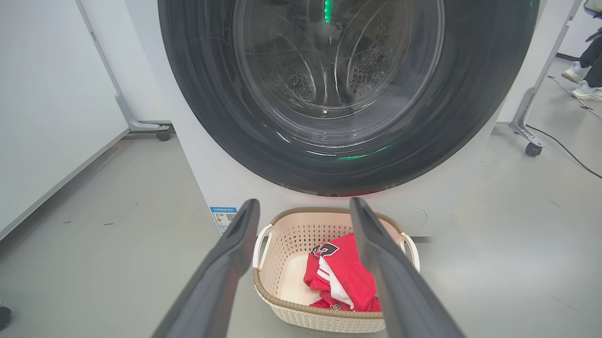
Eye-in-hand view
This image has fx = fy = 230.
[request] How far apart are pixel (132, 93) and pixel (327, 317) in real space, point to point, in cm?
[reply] Straight line: 107.1 centimeters.
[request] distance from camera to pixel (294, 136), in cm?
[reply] The camera is 42.1 centimeters from pixel (294, 136).
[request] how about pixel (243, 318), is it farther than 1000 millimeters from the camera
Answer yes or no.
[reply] no
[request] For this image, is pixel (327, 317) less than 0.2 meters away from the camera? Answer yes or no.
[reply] no
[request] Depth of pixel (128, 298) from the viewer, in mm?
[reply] 445 millimeters from the camera.
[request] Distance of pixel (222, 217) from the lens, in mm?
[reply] Approximately 581 millimeters.
